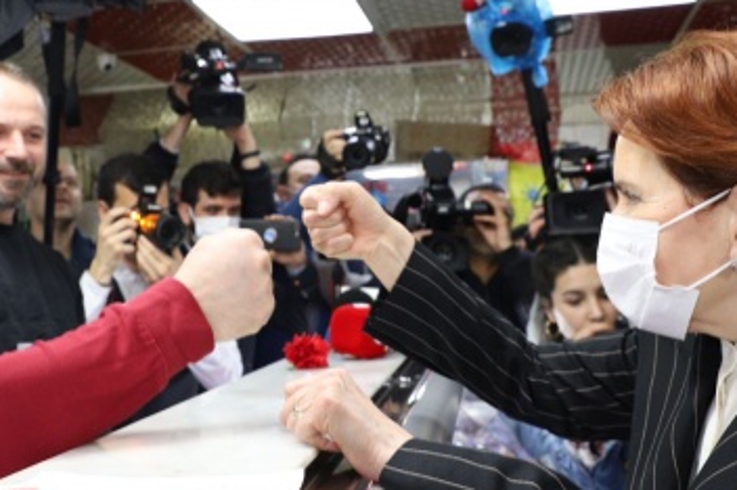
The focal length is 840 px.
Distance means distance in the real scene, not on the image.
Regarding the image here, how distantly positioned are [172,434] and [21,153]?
1351mm

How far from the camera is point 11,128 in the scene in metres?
2.26

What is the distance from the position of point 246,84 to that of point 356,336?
450cm

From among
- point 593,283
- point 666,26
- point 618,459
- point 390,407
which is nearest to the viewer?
point 390,407

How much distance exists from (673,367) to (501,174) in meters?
2.97

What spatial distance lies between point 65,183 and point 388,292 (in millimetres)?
2744

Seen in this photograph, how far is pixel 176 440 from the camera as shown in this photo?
3.79 ft

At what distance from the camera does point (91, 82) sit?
5919 mm

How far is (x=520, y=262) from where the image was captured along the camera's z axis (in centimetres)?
327

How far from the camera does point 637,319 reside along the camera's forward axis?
1.37 metres

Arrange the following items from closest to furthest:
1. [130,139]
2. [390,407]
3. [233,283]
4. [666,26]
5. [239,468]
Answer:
1. [239,468]
2. [233,283]
3. [390,407]
4. [666,26]
5. [130,139]

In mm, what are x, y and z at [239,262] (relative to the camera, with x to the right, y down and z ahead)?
(-191, 26, 1239)

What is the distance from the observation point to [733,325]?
1.30 metres

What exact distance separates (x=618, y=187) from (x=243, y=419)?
69 cm

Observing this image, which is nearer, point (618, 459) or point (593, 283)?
point (618, 459)

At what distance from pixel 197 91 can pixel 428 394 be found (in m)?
1.64

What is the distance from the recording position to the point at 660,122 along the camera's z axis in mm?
1237

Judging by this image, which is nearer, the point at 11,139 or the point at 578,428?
the point at 578,428

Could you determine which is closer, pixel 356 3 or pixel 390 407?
pixel 390 407

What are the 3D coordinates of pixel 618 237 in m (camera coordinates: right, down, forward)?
(0.39, -0.01, 1.36)

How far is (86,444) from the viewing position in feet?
3.72

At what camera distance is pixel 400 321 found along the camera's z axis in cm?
154

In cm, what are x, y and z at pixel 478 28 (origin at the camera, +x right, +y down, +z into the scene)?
(39, -79, 307)
